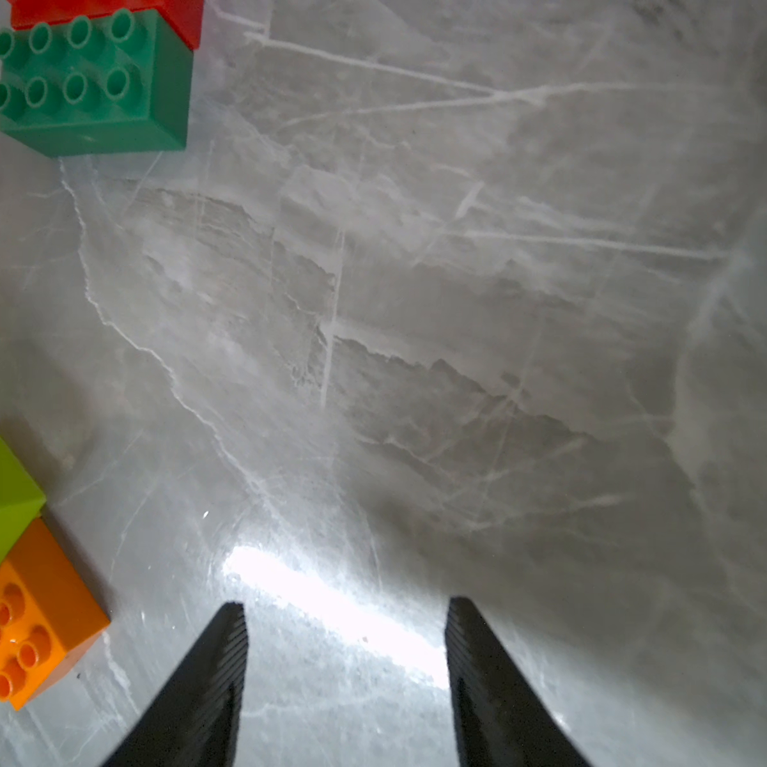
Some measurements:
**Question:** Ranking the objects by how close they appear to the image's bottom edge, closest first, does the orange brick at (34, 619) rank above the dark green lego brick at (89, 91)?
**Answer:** Yes.

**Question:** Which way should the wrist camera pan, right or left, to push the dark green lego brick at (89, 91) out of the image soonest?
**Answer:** Right.

